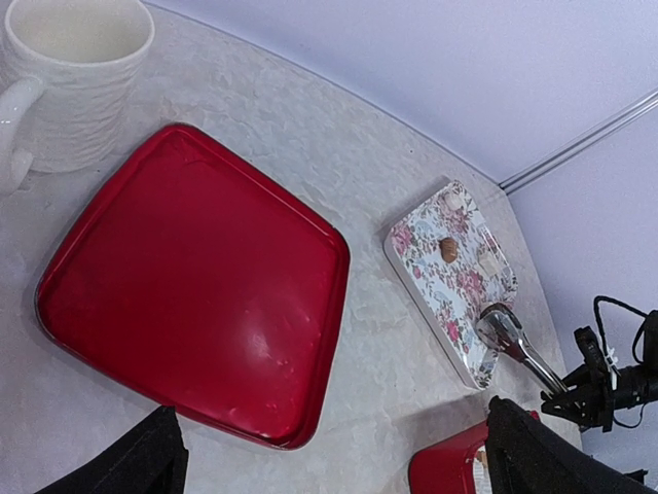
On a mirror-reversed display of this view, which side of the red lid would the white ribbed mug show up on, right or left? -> right
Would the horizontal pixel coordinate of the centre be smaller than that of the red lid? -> no
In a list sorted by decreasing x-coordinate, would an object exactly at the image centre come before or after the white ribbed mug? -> before
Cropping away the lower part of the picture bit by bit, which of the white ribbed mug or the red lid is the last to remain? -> the white ribbed mug
